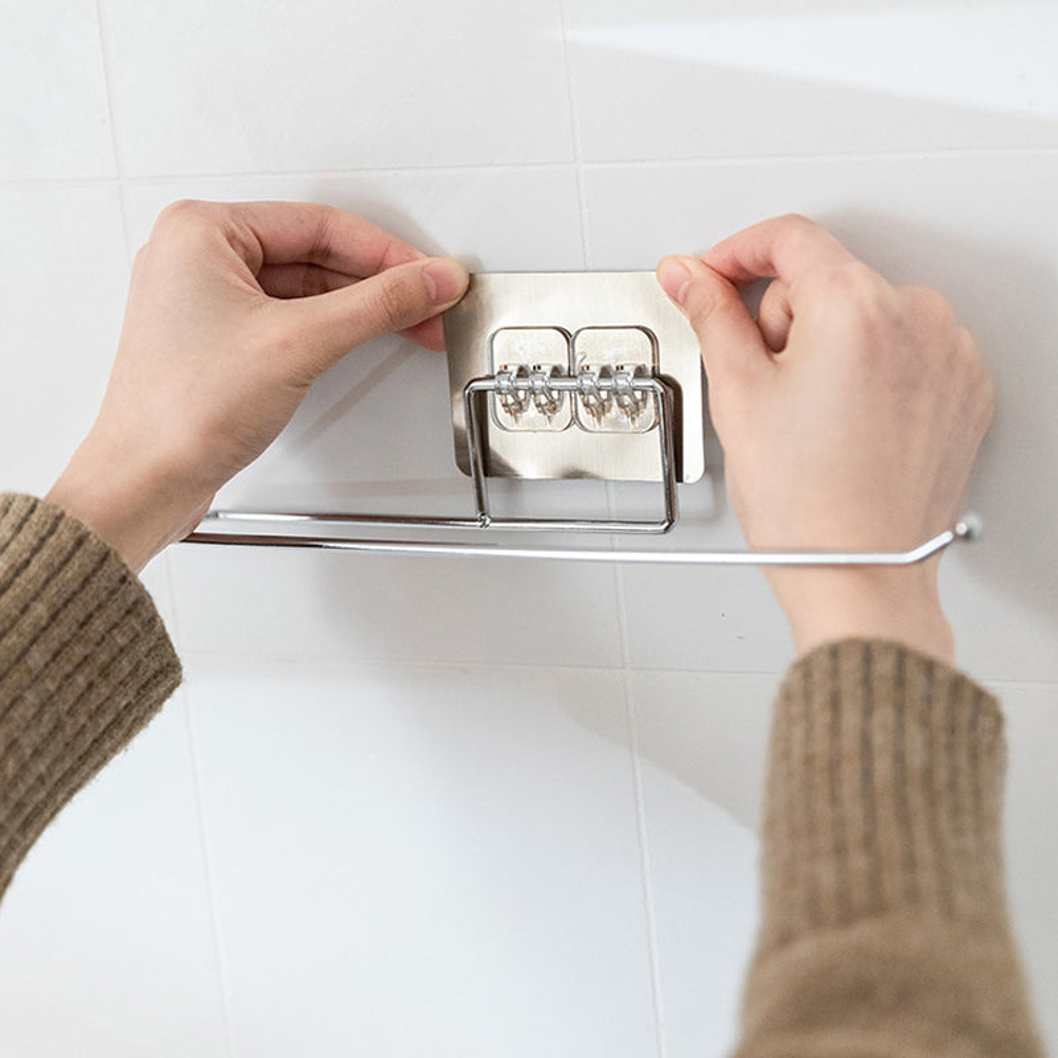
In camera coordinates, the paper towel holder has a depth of 67.1 centimeters.
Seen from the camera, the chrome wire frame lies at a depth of 66.0 centimeters.
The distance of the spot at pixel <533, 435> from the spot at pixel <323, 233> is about 9.5 centimeters.
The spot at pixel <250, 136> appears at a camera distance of 67.0 centimeters.
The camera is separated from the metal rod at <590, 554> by 65.4 centimeters.
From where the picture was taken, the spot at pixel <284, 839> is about 76.3 centimeters away.
